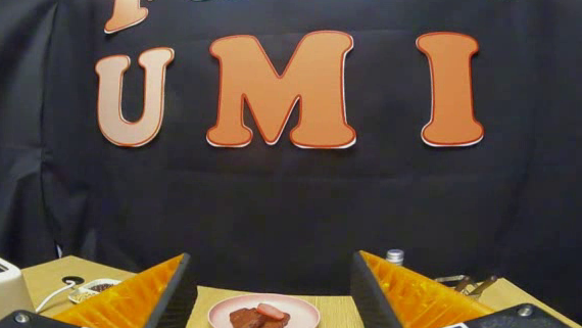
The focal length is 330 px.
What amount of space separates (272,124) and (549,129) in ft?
2.315

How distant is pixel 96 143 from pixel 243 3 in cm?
67.4

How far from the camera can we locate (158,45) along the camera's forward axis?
87.3 centimetres

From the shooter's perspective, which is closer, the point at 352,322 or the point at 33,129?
the point at 352,322

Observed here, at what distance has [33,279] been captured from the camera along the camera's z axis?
1.845 ft

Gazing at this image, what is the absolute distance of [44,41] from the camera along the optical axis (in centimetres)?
96.1

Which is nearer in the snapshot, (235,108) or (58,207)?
(235,108)

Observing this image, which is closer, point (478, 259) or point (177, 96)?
point (478, 259)

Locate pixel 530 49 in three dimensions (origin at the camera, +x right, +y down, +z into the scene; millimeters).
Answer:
(630, -309, 657)

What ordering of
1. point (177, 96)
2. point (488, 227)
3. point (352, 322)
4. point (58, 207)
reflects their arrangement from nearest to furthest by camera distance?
point (352, 322) → point (488, 227) → point (177, 96) → point (58, 207)

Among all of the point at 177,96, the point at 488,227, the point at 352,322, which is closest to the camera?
the point at 352,322

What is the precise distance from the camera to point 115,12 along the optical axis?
0.915 meters

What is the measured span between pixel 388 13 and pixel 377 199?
20.30 inches

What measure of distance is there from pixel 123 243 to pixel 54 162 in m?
0.425

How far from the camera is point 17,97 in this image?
34.87 inches

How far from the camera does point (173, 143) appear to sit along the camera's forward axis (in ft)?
2.798

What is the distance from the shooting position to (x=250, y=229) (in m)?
0.798

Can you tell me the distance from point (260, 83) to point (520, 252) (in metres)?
0.820

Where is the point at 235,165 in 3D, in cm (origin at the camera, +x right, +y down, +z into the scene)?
(-13.5, 0.4, 80.7)

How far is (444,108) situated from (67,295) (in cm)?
94.4

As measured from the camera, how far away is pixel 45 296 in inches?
19.72

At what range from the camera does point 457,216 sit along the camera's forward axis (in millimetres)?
695

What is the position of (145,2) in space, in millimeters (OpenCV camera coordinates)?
(-473, -588, 892)
